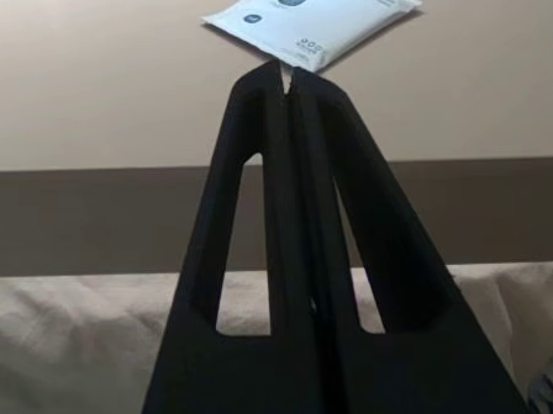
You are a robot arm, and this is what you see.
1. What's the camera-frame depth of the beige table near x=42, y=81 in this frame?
approximately 50 centimetres
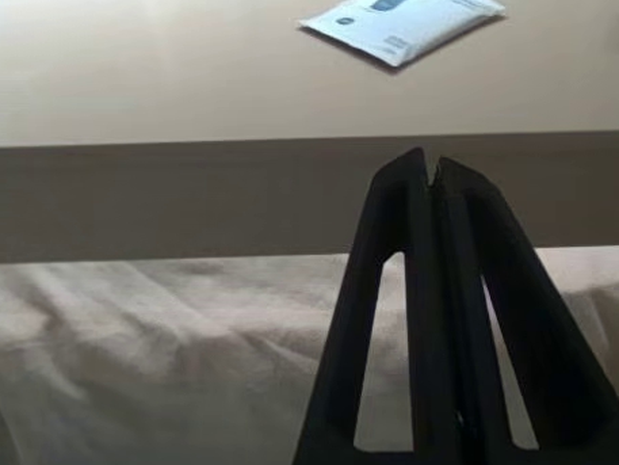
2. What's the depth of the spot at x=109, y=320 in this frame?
approximately 88 centimetres
